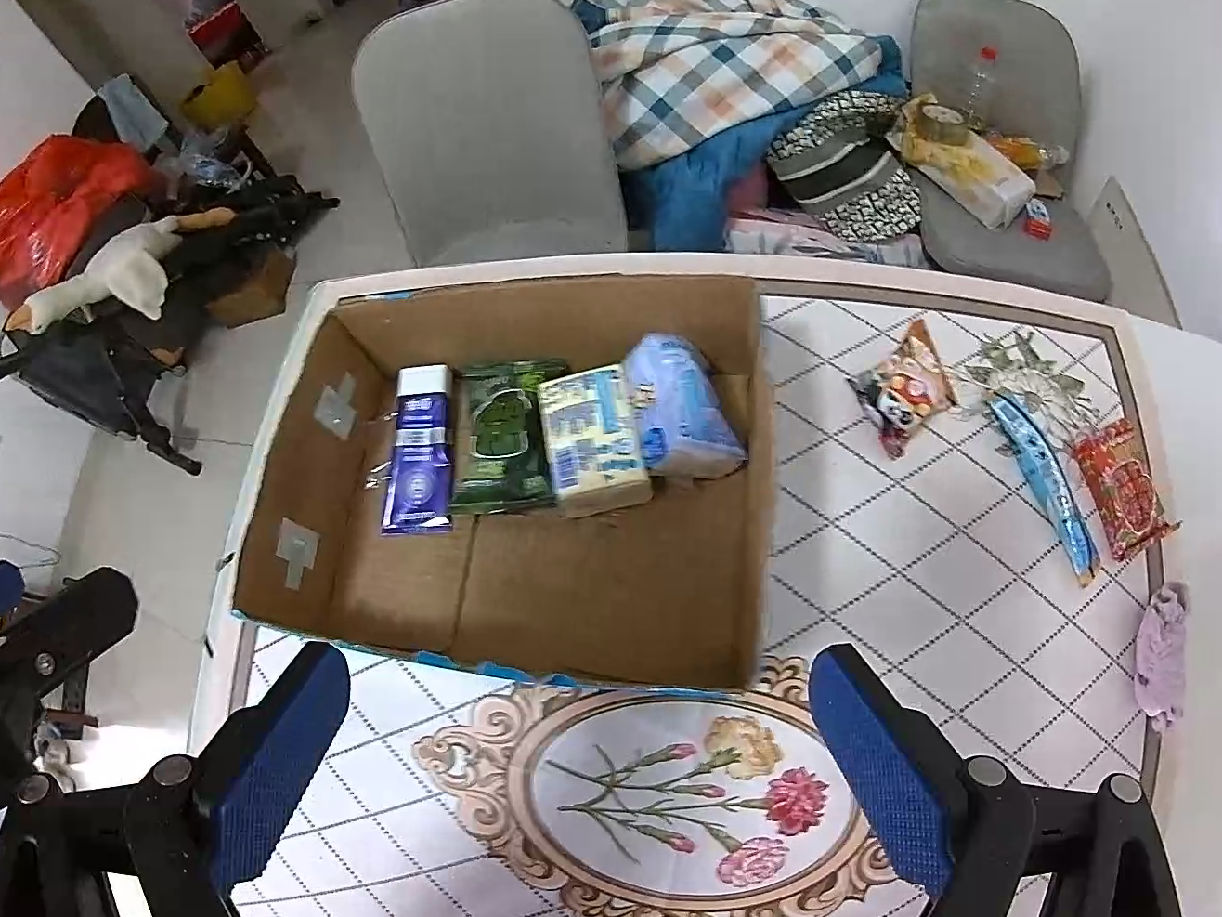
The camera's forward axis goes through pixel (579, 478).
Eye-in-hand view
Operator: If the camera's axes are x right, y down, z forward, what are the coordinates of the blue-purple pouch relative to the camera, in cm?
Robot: [-12.4, -1.6, 44.8]
